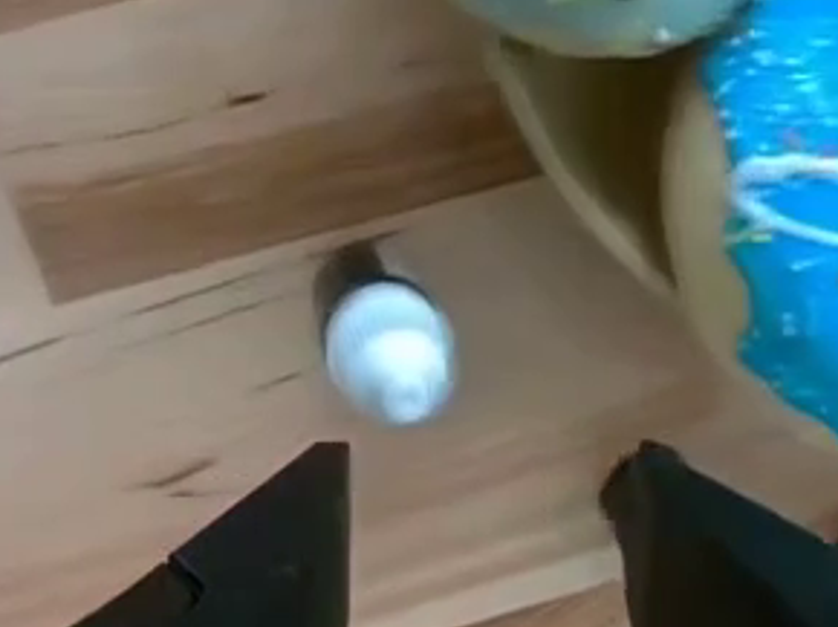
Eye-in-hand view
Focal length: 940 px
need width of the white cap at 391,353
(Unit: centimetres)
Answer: Maybe 1.8 cm.
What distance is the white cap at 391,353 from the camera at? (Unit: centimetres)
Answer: 12.6 cm.
